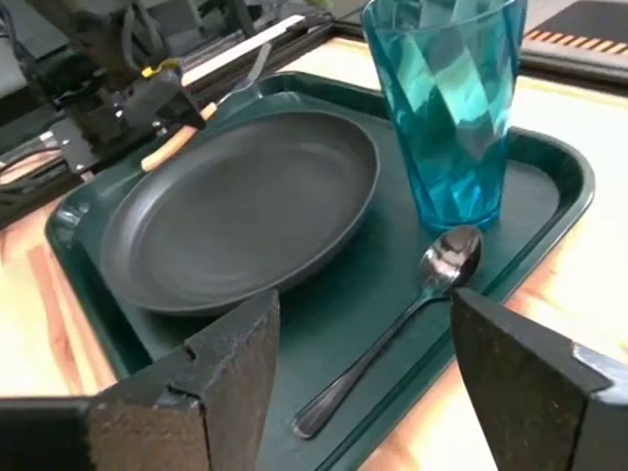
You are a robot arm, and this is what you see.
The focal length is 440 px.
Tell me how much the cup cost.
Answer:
Can't tell from the photo.
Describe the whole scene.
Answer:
A dark green tray on a light wooden surface holds a dark round plate, a translucent teal cup and a shiny metal spoon. A utensil with a light brown and metallic look lies by the far side of the plate, near some black mechanical equipment. Two dark gripper fingers reach in from the bottom of the view, on either side of the spoon.
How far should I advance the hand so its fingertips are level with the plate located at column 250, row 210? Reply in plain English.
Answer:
Counting only the direction the gripper points, the plate located at column 250, row 210 is ahead of the jaw tips by 29.5cm.
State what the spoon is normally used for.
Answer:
Eating or stirring food.
